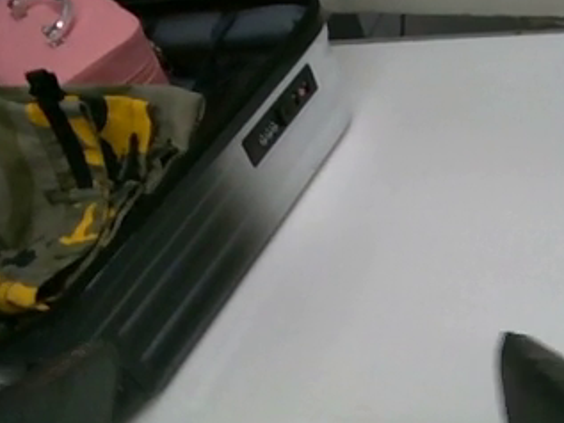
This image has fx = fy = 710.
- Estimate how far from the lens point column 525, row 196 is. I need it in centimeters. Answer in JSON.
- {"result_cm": 48.9}
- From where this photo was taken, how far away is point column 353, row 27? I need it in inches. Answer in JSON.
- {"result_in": 31.8}
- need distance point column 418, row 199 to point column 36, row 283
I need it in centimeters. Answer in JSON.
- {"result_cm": 28.5}
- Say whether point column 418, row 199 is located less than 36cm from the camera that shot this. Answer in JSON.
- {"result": false}
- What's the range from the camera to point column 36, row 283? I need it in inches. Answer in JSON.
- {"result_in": 20.0}
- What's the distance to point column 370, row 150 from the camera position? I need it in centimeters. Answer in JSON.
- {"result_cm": 60.1}
